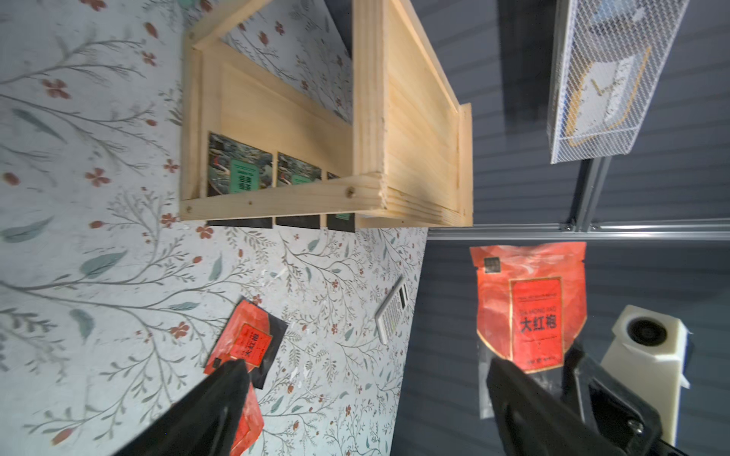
1. If I'm looking through this camera, how far away is the point at column 383, row 230? A rough figure will do. Tell me briefly.
Approximately 638 millimetres.
2. hey which is further back, the point at column 348, row 218 or the point at column 502, row 105
Tell me briefly.
The point at column 502, row 105 is the more distant one.
3. Please determine whether the point at column 77, row 102 is closer to the camera than the point at column 631, row 301. Reply YES or NO.
YES
4. Distance of the point at column 400, row 413 from the lens? A rough figure will do. Tell me briefly.
Maybe 728 millimetres.
